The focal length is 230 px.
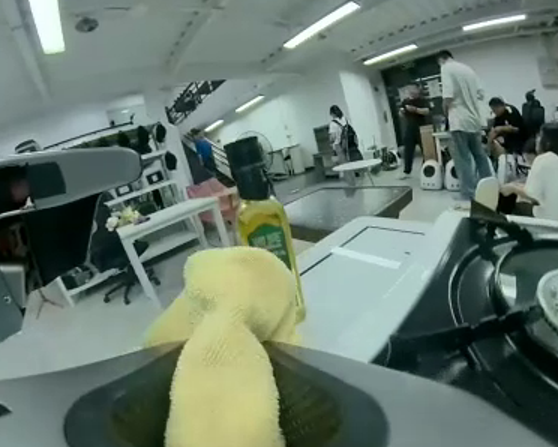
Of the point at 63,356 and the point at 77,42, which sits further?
the point at 77,42

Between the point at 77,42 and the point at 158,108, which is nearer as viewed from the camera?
the point at 77,42

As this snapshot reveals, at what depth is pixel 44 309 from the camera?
192.0 cm

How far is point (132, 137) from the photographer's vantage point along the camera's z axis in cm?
244.8

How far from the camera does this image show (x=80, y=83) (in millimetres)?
2220

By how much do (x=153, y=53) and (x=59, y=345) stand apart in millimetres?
3859

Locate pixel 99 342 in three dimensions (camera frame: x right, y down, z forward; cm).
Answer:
(-143.0, 100.2, 135.0)

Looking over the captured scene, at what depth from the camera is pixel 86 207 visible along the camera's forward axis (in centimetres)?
13.2

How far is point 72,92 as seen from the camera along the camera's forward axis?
216.7cm

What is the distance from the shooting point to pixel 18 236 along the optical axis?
0.094 meters

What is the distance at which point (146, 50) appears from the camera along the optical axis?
2.343 meters

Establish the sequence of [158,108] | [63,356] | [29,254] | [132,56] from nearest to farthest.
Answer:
[29,254] → [63,356] → [132,56] → [158,108]

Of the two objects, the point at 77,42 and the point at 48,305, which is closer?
the point at 77,42

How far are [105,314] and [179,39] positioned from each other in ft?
11.937

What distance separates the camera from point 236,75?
3888 mm

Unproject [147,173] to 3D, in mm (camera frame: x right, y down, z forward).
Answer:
(-1782, -718, 2738)

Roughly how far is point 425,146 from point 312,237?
333.3 cm

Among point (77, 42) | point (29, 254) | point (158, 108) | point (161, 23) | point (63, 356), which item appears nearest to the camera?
point (29, 254)

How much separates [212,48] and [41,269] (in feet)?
13.751

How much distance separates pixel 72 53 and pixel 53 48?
826mm

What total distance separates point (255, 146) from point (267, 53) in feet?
16.090

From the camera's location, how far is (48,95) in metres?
1.831

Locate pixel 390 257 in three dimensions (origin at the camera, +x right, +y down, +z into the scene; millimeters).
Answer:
(180, 52, 356)
